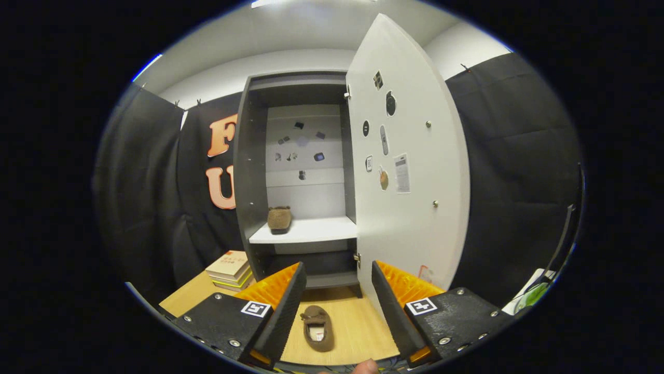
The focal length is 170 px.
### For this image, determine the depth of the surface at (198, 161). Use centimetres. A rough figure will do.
Looks like 58 centimetres.

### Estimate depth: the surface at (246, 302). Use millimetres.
Its depth is about 60 millimetres.

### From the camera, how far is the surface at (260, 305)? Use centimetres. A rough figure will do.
6 centimetres.

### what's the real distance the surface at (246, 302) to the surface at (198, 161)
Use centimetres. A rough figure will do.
Just about 82 centimetres.

